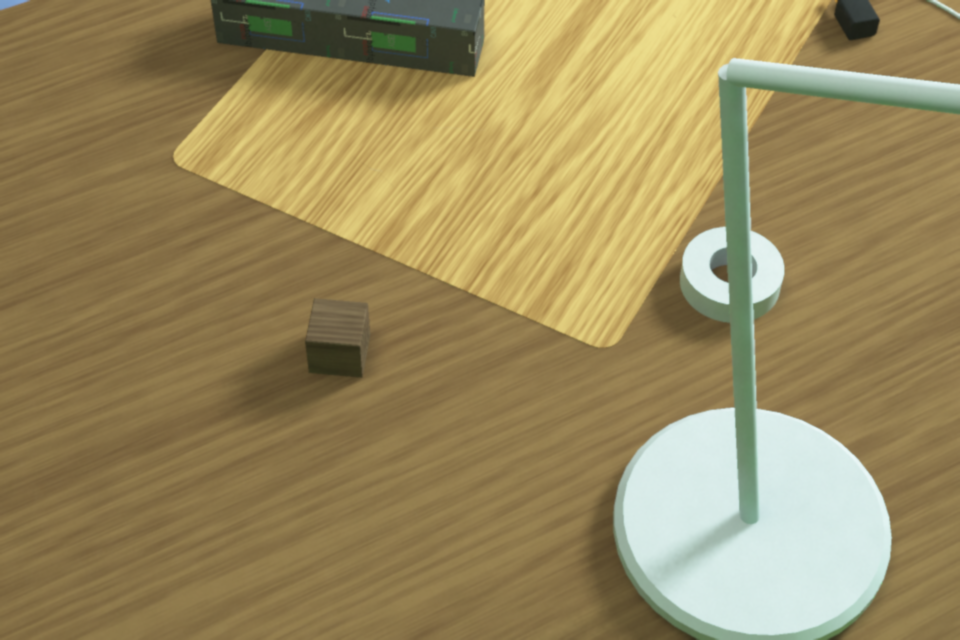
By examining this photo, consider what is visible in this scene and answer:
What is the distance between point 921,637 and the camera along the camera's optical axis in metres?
0.956

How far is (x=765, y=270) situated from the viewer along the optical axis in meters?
1.097

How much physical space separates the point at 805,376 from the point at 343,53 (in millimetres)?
423

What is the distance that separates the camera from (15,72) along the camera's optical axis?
1231 millimetres

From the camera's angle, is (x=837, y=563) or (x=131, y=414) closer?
(x=837, y=563)

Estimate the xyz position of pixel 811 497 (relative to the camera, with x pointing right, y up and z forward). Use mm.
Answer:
(198, -106, 991)

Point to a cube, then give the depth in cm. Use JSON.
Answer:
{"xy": [338, 337], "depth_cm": 104.0}

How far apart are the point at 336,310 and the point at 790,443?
0.966 feet

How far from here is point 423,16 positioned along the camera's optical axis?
1.204 m

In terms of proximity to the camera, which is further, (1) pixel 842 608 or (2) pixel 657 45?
(2) pixel 657 45

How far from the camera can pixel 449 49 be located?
121.3 centimetres

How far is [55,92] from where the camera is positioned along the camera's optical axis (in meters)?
1.219

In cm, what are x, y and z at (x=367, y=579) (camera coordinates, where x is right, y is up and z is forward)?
(-6.6, -15.2, 97.5)

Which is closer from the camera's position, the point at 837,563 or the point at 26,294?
the point at 837,563

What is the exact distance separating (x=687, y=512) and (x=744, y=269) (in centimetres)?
21.5

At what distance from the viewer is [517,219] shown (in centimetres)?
114.7

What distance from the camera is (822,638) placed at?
0.944m

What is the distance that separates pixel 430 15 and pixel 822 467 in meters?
0.441
